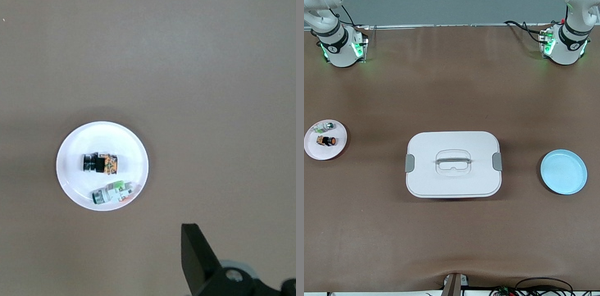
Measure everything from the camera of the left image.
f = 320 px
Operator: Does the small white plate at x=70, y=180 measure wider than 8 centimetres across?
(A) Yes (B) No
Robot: (A)
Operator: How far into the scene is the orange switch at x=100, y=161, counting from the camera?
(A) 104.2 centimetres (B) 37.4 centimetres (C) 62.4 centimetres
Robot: (C)
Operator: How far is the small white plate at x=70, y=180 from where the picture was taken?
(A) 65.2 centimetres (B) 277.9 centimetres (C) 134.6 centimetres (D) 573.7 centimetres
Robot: (A)
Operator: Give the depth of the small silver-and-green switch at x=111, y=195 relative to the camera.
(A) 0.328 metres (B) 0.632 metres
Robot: (B)
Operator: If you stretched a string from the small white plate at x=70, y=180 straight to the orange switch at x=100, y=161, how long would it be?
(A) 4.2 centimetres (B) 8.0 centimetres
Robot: (B)
